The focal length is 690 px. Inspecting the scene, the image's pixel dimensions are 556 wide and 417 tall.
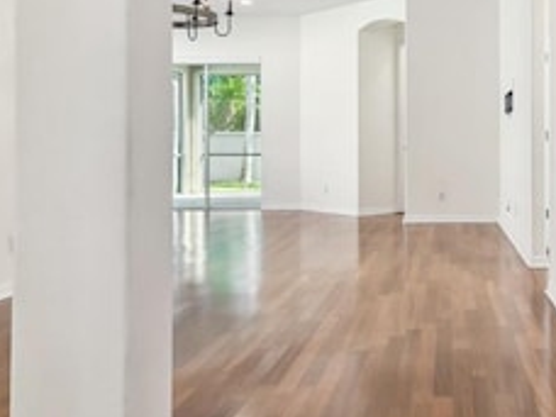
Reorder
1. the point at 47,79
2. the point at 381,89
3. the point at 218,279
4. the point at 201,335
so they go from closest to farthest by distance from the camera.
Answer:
the point at 47,79
the point at 201,335
the point at 218,279
the point at 381,89

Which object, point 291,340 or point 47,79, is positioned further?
point 291,340

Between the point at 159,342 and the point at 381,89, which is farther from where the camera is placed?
the point at 381,89

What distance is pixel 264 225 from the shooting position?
8448mm

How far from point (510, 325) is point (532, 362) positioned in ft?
2.14

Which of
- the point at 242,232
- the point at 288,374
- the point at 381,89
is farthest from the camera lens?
the point at 381,89

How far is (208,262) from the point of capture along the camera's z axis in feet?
20.2

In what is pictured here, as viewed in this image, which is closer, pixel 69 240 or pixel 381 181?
pixel 69 240

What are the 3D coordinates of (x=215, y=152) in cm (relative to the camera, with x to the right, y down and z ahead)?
(-86, -91, 1117)

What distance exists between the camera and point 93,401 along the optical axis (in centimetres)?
210

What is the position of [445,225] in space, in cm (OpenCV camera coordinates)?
(195, 20, 777)

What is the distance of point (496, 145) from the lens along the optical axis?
7.81 m

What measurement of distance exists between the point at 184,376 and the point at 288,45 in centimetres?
738

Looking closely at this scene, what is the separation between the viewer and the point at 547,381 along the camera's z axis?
8.99 feet

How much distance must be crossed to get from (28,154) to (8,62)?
119 inches

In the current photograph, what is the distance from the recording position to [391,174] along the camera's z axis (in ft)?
30.8

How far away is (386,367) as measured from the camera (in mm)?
3082

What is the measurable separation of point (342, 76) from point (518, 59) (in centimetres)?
365

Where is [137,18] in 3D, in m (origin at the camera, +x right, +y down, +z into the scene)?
(-0.38, -0.55, 2.06)

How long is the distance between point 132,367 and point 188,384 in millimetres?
992

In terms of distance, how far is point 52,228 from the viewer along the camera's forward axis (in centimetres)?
209

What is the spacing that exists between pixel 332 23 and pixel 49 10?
7.58 metres

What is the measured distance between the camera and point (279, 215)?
9.44 metres
